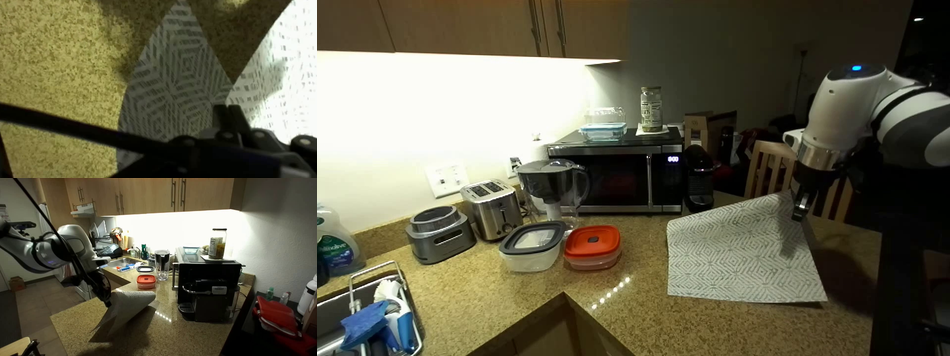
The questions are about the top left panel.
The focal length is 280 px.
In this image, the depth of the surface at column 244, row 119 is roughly 14.4 centimetres.
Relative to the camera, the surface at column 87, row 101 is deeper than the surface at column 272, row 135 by 32.0 centimetres.
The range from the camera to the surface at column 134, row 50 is 37.6 centimetres.
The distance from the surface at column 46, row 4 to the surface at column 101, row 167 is 28.4 centimetres.
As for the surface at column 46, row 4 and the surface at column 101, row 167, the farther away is the surface at column 101, row 167.
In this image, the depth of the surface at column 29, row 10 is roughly 40.5 centimetres.
